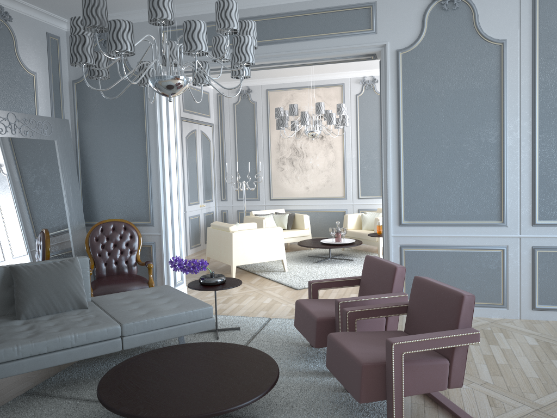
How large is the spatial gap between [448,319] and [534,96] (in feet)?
7.31

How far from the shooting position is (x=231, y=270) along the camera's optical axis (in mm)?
5511

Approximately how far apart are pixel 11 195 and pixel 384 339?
10.4 ft

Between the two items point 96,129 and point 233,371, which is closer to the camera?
point 233,371

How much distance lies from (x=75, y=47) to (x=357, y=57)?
2.46m

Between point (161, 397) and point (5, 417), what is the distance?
96cm

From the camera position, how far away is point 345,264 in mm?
6129

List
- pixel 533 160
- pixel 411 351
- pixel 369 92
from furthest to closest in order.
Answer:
1. pixel 369 92
2. pixel 533 160
3. pixel 411 351

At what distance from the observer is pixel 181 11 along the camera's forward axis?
4.39 meters

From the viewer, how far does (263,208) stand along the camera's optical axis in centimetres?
814

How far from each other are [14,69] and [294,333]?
3212 mm

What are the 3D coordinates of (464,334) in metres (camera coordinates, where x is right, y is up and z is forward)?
(0.85, -0.61, 2.20)

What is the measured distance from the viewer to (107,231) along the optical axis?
4.44 metres

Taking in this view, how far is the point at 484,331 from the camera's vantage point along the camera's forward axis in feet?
11.7

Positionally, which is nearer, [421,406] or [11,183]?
[421,406]

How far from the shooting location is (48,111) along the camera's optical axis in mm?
4494

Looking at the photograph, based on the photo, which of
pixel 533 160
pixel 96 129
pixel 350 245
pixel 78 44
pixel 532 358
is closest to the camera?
pixel 78 44

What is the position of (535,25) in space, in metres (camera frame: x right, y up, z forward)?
(1.94, 1.32, 3.63)

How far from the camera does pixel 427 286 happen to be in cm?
253

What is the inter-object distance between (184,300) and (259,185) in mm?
4953

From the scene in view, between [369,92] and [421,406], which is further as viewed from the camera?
[369,92]

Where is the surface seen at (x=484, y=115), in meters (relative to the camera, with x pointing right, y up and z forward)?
(1.62, 0.67, 3.78)

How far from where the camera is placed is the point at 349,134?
7679mm
